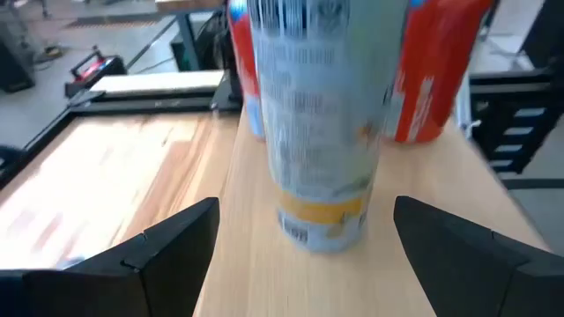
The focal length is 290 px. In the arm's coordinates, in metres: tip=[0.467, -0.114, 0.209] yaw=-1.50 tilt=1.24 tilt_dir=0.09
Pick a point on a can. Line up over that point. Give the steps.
Can: at (238, 17)
Where the gripper would land: (312, 294)
Error right in the picture ≈ -0.036 m
Error up in the picture ≈ 0.124 m
Picture right, in the arm's axes = (cos(yaw), sin(yaw)) = (cos(-1.50), sin(-1.50)) = (0.071, -0.997)
Picture up, in the arm's axes = (-sin(yaw), cos(yaw)) = (0.997, 0.071)
Move = error right · picture right + error up · picture up = -0.036 · (0.071, -0.997) + 0.124 · (0.997, 0.071) = (0.121, 0.045) m
Goal = tip + move = (0.467, -0.114) + (0.121, 0.045) = (0.588, -0.069) m
Distance to move = √(0.121² + 0.045²) = 0.129 m
Lined up before moving (within 0.02 m)? 0.129 ≥ 0.02, so no
